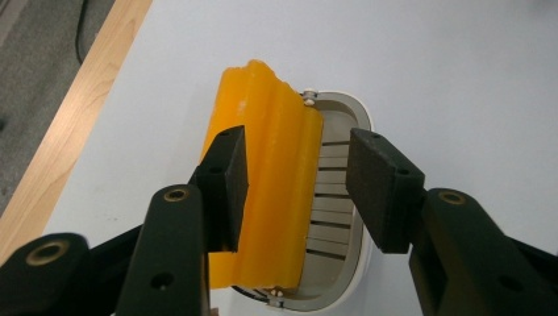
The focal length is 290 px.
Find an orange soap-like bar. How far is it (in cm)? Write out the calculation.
Pixel: (258, 103)
Edges: (241, 285), (272, 71)
Size in the image = √((272 − 241)² + (285 − 71)²) = 216 px
Actual size ≈ 11.4 cm
Distance from the camera = focal length × actual size / size in the image = 290 × 11.4 / 216 = 15.3 cm
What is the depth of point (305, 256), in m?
0.17
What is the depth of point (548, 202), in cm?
19.1
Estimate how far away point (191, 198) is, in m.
0.07
